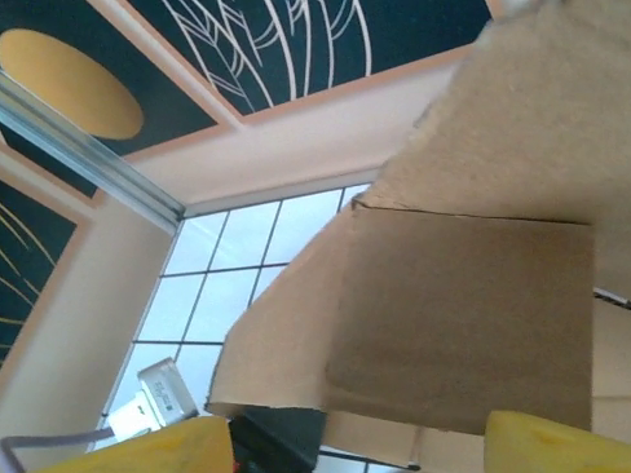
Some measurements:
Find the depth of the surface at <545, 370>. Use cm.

~10.0 centimeters

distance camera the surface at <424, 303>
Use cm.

~10.9 centimeters

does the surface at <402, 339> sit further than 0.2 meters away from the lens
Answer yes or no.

no

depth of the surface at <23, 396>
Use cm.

~66.3 centimeters

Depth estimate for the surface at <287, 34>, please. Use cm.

~48.9 centimeters

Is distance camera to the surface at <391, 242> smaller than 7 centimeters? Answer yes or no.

no

